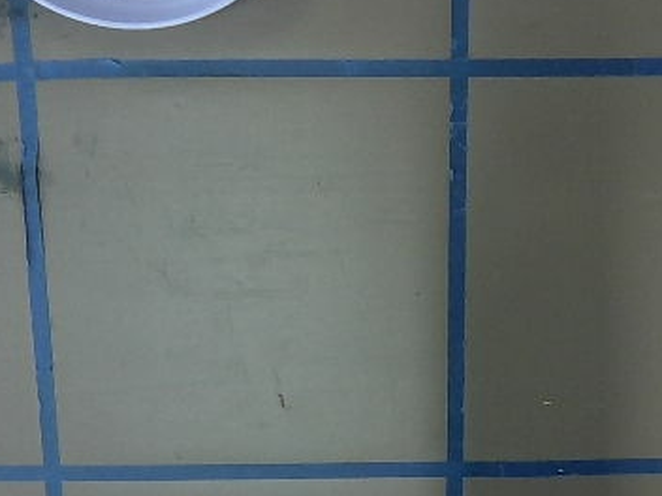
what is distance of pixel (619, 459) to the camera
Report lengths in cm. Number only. 52.1
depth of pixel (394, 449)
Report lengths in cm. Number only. 53.0
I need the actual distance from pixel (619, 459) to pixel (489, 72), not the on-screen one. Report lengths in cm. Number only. 24.7
